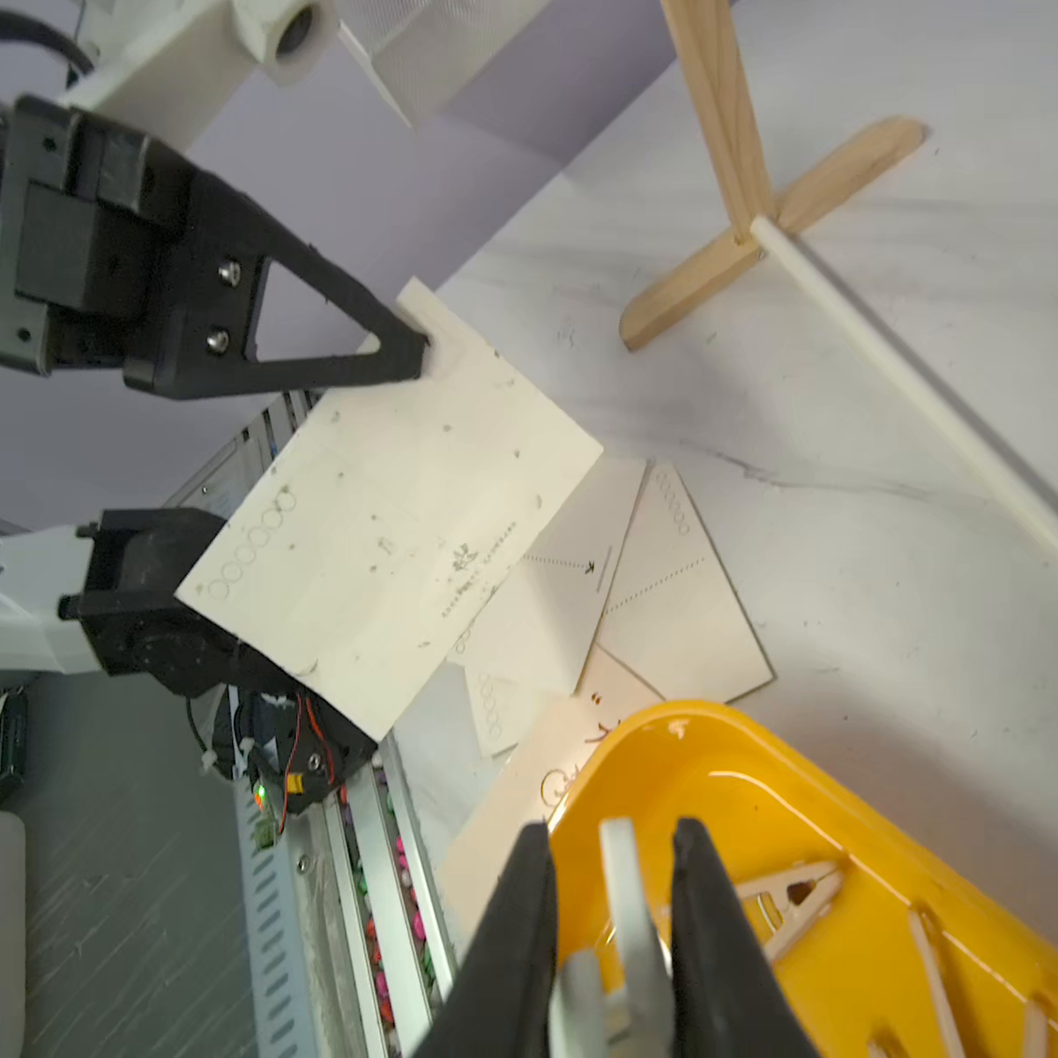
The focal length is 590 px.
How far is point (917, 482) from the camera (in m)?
0.295
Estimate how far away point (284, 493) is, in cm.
22.5
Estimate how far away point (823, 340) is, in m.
0.354
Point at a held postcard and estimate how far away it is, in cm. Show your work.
Location: (393, 540)
Opposite edges: (279, 666), (510, 365)
Size in the image = √((510 - 279)² + (666 - 365)²) = 379 px
Real size ≈ 14.3 cm
Depth = focal length × real size / size in the image = 590 × 14.3 / 379 = 22.3 cm
